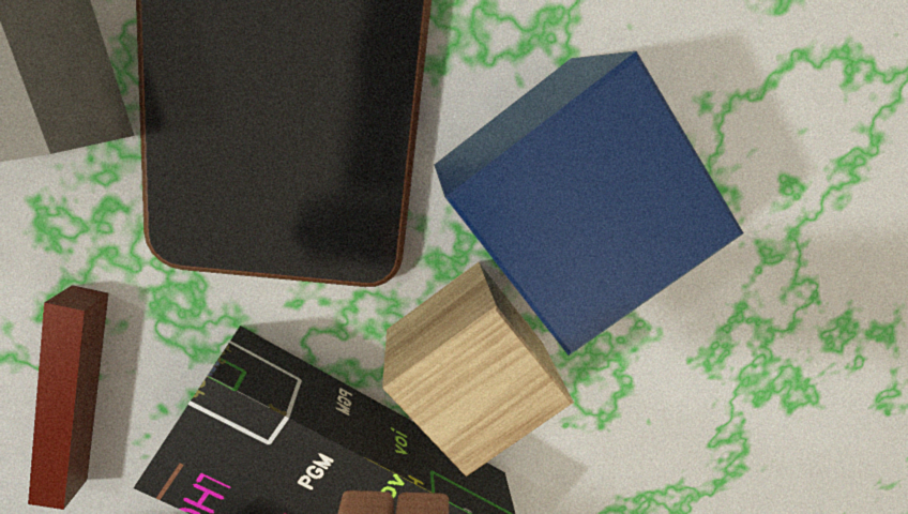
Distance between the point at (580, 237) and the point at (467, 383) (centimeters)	4.9
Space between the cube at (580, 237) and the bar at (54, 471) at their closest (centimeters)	10.1
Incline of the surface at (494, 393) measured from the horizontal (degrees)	0
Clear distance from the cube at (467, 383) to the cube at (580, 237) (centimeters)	0.7
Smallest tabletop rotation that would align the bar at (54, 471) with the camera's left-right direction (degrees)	74
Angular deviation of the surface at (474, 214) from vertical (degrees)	90
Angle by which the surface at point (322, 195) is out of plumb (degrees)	90
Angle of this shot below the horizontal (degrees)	71
